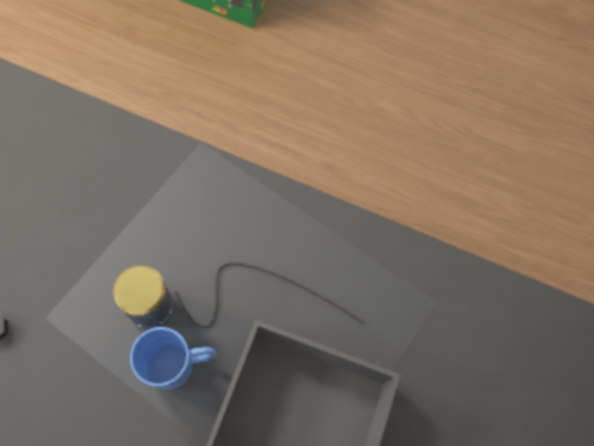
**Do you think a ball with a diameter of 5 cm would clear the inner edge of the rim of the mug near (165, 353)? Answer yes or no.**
yes

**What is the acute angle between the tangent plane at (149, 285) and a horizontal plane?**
0°

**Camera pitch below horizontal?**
68°

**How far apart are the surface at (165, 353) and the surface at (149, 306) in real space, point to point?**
12 cm

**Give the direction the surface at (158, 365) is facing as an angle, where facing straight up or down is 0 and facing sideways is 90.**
0°

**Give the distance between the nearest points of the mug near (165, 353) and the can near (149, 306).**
2 cm

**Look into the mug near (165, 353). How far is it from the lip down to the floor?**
10 cm

